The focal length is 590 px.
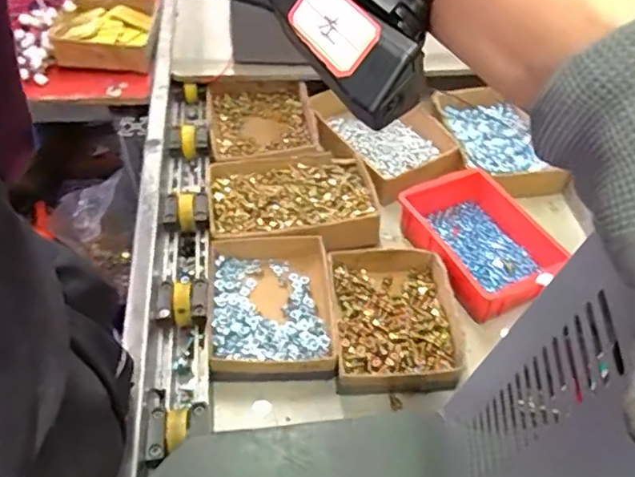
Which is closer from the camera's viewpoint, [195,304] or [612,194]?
[612,194]

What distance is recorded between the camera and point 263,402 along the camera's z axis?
61.9 cm

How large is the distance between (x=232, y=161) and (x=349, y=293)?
0.277 m

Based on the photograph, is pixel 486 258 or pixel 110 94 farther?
pixel 110 94

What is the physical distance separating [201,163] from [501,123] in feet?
1.532

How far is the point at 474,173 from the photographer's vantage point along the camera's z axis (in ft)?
2.615

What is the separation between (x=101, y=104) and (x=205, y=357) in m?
0.475

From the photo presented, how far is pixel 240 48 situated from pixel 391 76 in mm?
752

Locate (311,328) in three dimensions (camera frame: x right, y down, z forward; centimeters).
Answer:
(-0.7, 10.2, 66.3)

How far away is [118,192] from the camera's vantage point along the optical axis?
1.071m

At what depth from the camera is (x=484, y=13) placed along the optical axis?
0.671 ft

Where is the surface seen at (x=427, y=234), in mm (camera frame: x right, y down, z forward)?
(136, -5, 727)

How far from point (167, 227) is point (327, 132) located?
0.288 metres

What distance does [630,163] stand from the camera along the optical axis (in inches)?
6.46

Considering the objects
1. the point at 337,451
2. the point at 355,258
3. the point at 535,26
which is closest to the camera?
the point at 535,26

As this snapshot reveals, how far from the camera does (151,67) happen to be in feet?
3.044

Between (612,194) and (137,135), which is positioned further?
(137,135)

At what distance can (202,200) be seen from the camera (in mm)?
759

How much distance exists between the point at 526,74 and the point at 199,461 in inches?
15.66

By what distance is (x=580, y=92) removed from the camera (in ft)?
0.563

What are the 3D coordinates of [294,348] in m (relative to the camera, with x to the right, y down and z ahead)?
(-0.025, 0.120, 0.639)

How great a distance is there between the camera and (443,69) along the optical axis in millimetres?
943

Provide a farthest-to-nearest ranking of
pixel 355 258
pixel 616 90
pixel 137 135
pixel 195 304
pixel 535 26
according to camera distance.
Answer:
pixel 137 135
pixel 355 258
pixel 195 304
pixel 535 26
pixel 616 90
